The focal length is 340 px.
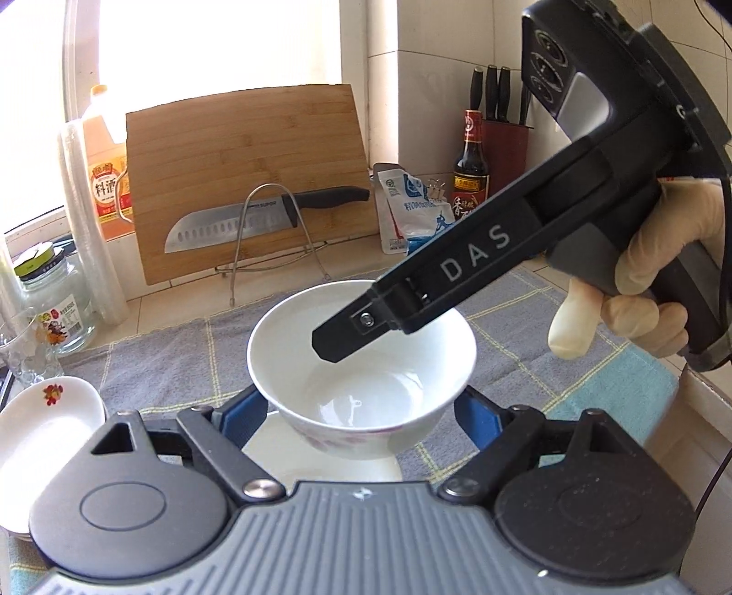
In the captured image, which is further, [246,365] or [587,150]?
[246,365]

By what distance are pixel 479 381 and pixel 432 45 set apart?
23.38 inches

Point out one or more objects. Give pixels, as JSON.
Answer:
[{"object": "plate", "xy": [320, 462]}]

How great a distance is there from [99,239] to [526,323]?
58.5 cm

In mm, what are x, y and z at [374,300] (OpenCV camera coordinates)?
(4, -2, 104)

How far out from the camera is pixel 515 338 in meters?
0.378

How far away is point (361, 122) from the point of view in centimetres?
62.3

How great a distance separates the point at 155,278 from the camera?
0.395 m

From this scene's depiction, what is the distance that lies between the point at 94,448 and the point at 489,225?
0.118 meters

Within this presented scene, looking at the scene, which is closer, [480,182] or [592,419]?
[592,419]

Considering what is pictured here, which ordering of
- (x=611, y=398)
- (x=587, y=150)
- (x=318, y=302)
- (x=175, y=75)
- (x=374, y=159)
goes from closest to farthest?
(x=587, y=150) < (x=318, y=302) < (x=611, y=398) < (x=175, y=75) < (x=374, y=159)

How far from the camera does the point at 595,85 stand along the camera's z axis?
2.98 inches

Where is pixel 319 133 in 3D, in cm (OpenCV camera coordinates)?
(-6.5, -26.1, 46.7)

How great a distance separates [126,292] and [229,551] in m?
0.557

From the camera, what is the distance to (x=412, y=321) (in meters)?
0.094

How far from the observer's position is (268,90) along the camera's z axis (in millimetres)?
422

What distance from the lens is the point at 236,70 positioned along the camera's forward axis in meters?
0.513

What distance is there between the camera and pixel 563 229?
0.075m
